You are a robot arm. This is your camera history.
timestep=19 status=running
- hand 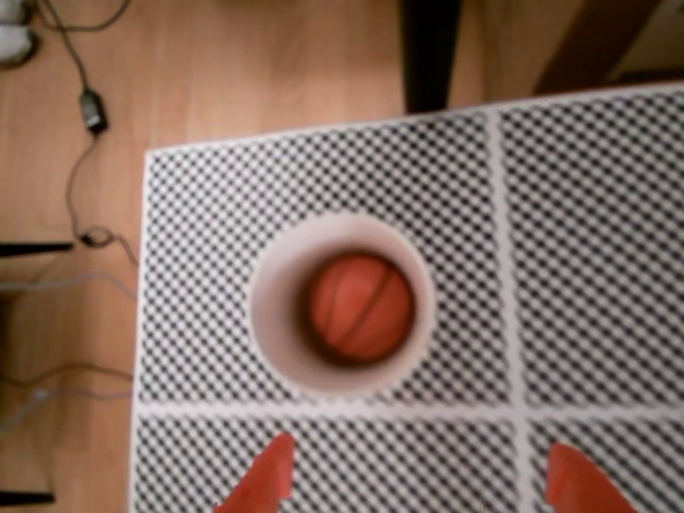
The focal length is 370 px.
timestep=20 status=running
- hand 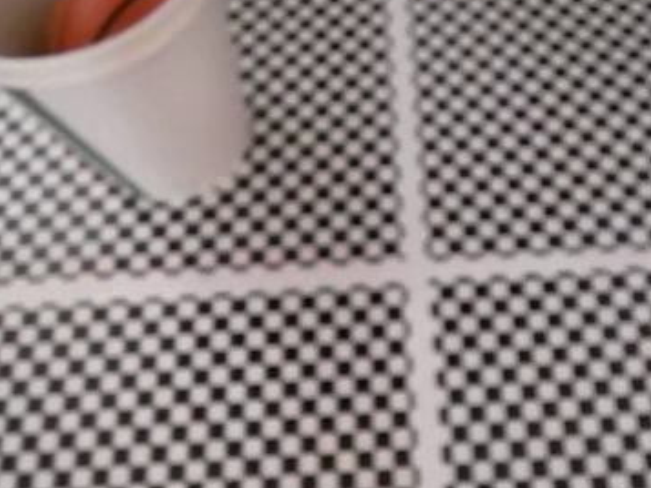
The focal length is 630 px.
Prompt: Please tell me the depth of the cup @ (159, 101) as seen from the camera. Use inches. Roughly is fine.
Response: 8 inches.

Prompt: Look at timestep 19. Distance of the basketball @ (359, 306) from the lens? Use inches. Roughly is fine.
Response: 10 inches.

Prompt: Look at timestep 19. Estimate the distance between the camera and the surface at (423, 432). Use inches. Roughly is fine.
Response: 10 inches.

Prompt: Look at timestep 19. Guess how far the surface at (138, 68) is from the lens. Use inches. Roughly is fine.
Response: 41 inches.

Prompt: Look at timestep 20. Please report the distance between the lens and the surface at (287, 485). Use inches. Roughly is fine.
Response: 9 inches.

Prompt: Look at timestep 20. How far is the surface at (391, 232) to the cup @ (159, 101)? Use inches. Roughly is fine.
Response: 4 inches.

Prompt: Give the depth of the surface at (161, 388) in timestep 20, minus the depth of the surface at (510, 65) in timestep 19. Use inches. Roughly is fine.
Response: -14 inches.

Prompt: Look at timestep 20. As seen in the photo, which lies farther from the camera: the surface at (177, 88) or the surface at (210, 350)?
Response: The surface at (210, 350).

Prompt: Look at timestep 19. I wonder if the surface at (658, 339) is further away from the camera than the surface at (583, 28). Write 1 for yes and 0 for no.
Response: 0

